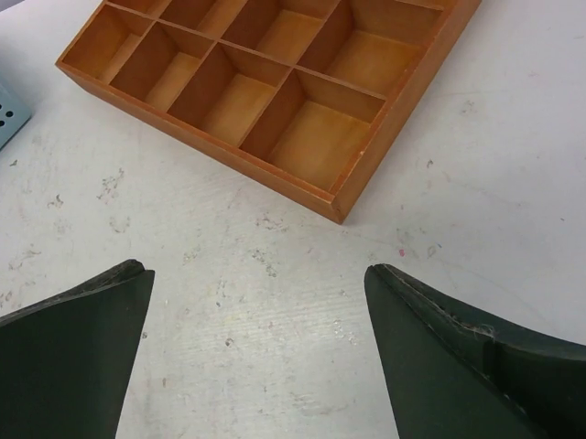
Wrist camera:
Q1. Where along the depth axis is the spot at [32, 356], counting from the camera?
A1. The distance from the camera to the spot at [32, 356] is 7.1 cm.

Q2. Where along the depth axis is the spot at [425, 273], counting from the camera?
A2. The distance from the camera to the spot at [425, 273] is 29.0 cm.

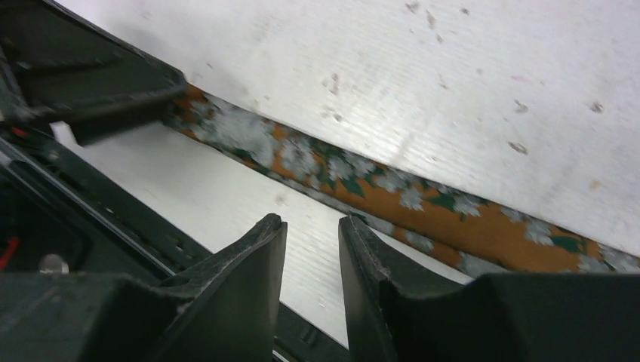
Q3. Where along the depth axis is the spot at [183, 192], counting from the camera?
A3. The distance from the camera to the spot at [183, 192] is 25.2 cm.

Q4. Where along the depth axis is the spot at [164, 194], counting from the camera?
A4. The distance from the camera to the spot at [164, 194] is 25.7 cm.

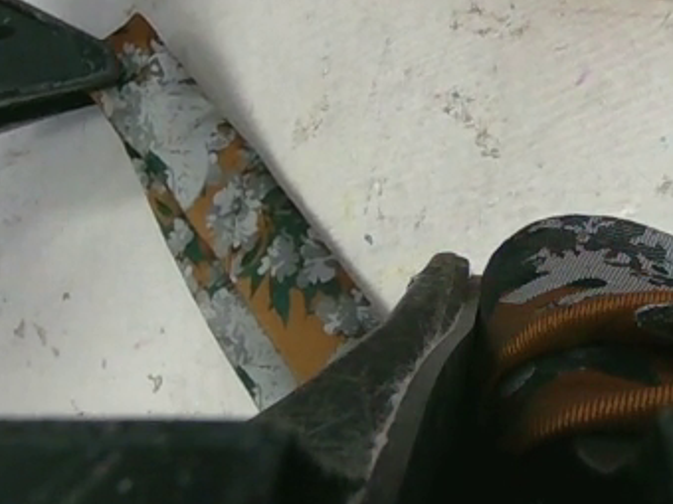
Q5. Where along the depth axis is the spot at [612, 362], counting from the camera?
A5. The distance from the camera to the spot at [612, 362] is 9.0 cm.

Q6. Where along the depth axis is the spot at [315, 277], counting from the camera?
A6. The distance from the camera to the spot at [315, 277] is 28.1 cm.

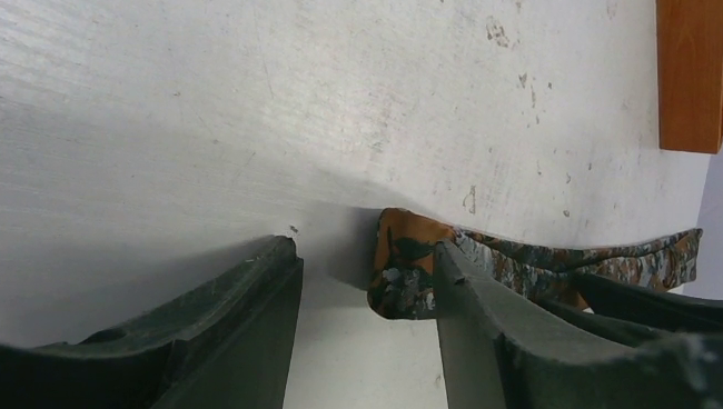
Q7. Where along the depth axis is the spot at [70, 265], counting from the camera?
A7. The distance from the camera to the spot at [70, 265] is 11.2 cm.

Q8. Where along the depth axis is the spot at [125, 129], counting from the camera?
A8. The distance from the camera to the spot at [125, 129] is 11.4 cm.

